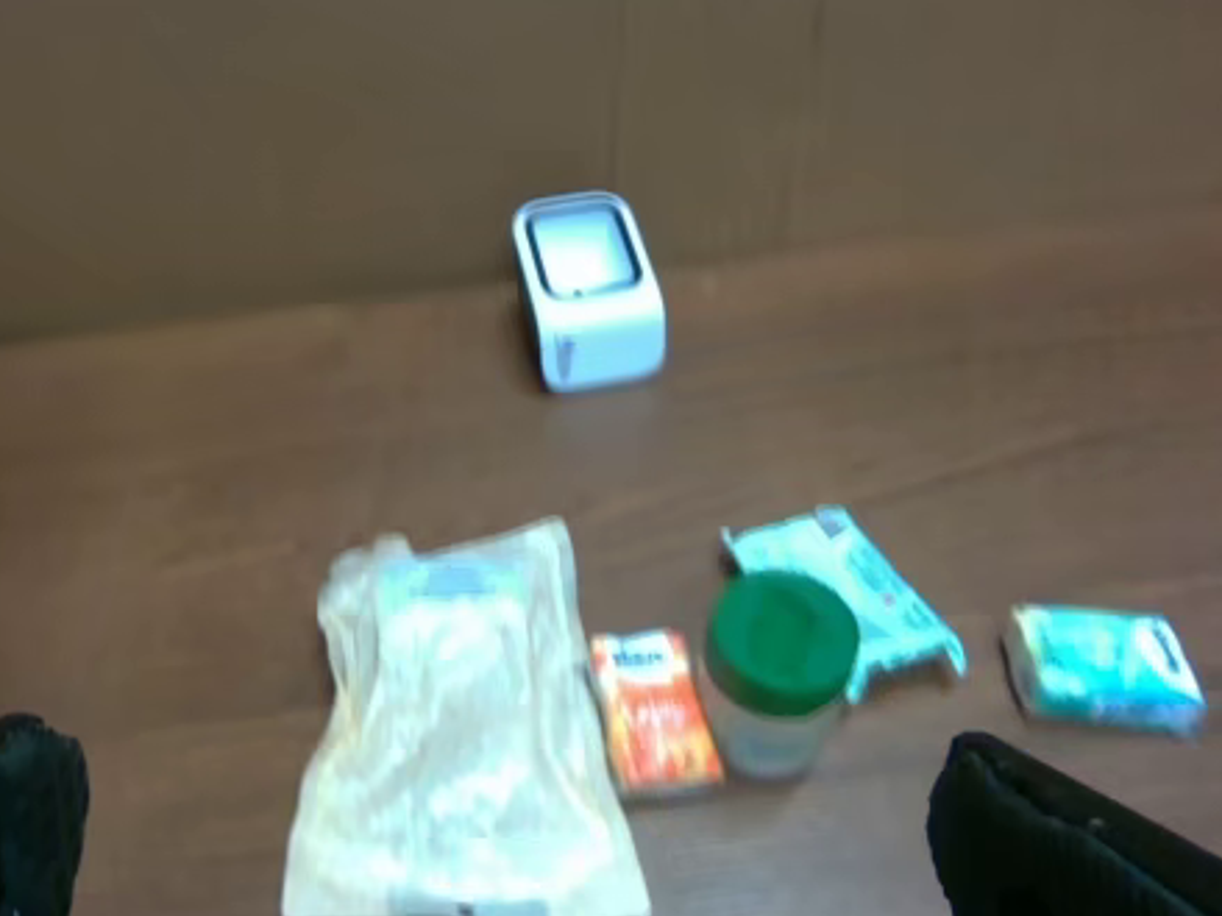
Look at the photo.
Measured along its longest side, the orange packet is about 7.8 centimetres.
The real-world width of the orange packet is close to 4.6 centimetres.
